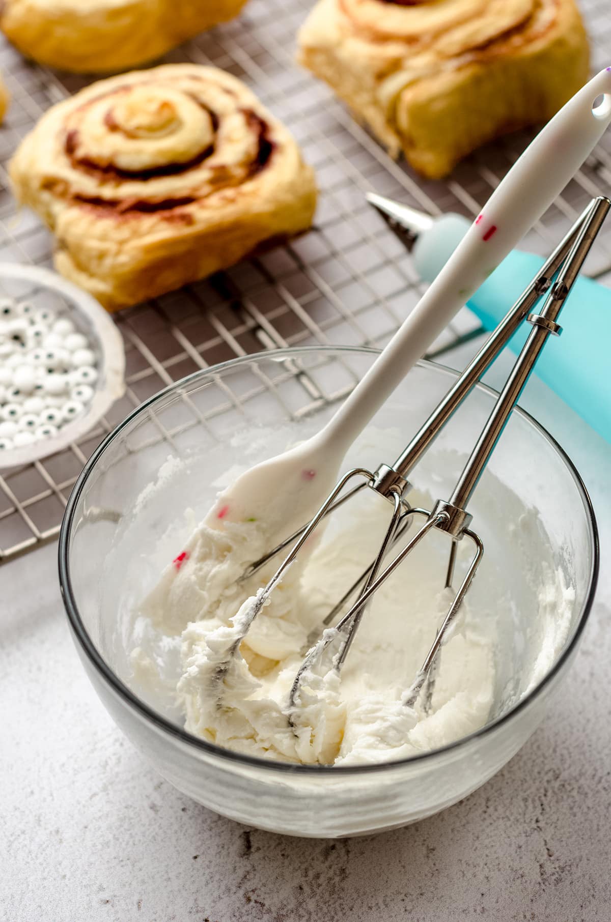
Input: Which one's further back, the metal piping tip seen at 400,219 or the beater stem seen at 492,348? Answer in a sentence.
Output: It's the metal piping tip.
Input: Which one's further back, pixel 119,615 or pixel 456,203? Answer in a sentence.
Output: It's pixel 456,203.
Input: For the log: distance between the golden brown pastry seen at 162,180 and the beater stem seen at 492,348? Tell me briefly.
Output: Around 252 mm, point to point.
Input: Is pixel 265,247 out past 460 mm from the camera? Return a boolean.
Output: true
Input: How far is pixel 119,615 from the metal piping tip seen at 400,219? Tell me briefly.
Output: roughly 242 mm
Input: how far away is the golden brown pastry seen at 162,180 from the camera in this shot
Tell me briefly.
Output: 673 mm, roughly.
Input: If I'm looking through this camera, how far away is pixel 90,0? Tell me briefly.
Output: Close to 771 mm.
